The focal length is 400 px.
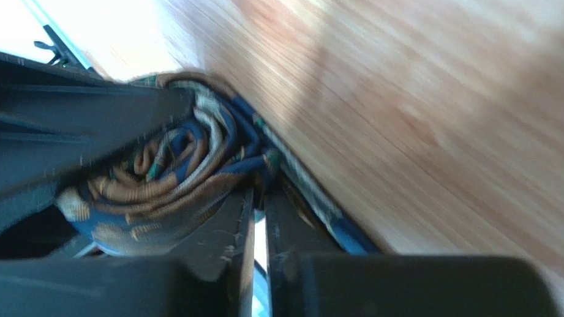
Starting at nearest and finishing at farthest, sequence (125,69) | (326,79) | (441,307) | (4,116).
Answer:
(441,307) → (326,79) → (4,116) → (125,69)

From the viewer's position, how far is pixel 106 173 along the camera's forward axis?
5.14 inches

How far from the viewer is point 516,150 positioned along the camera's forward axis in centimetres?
6.2

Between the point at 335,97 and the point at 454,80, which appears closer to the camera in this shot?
the point at 454,80

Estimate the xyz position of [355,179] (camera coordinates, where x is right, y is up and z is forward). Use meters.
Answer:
(0.020, -0.005, 0.109)

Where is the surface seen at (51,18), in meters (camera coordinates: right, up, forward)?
(-0.302, 0.183, 0.492)

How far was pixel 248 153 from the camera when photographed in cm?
13.3

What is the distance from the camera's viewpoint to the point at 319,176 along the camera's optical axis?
126 millimetres

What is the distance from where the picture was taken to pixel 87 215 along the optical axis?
123mm

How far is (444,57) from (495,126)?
1.3 cm

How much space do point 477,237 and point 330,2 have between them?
56mm

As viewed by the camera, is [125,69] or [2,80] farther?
[125,69]

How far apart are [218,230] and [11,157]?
79 mm

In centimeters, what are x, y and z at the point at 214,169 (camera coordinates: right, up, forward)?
(-2.3, -0.3, 13.0)

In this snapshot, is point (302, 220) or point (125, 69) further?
point (125, 69)

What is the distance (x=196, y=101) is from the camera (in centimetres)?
14.4

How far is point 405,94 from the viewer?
74mm

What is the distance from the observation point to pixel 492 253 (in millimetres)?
84

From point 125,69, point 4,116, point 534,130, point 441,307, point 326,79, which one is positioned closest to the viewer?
point 441,307

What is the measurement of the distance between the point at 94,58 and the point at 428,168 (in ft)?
1.29

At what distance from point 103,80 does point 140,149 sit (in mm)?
29

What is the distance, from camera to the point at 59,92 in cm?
13.8
